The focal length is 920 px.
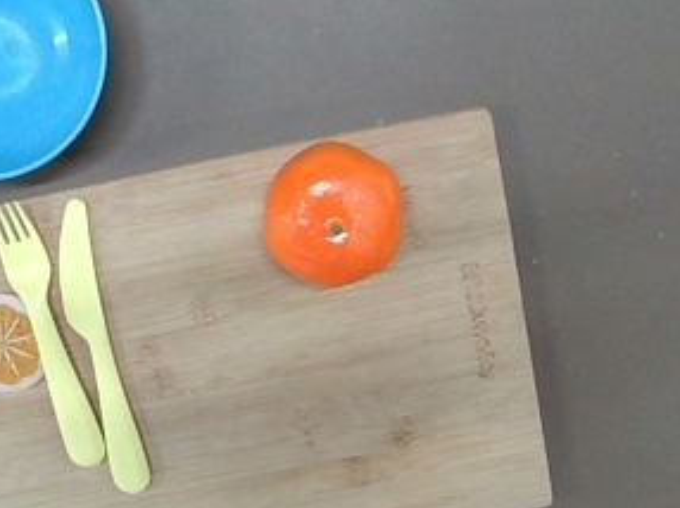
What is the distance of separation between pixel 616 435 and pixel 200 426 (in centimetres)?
24.7

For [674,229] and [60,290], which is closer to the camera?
[60,290]

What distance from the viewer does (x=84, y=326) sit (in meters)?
0.51

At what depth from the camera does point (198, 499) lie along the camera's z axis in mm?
540

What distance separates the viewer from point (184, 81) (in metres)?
0.51

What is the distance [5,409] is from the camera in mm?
522

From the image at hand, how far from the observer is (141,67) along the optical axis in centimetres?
50.8

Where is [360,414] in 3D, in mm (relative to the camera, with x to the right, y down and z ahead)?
(11, 92, 536)

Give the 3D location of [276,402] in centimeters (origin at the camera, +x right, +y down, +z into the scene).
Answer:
(-3.7, 8.5, 53.2)

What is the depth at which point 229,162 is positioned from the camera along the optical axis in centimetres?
50.8

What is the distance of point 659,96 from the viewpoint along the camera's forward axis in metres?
0.53

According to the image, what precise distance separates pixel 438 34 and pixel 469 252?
0.404 feet

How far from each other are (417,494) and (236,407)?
118mm

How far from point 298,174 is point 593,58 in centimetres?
18.6

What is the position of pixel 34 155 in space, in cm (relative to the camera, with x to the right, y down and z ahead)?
(-16.0, -5.2, 47.2)

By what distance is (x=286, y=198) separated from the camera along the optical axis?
46.1 cm

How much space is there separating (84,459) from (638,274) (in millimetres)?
338

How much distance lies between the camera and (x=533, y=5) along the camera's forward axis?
51.6cm

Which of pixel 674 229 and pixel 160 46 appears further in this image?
pixel 674 229

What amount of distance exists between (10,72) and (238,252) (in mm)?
160
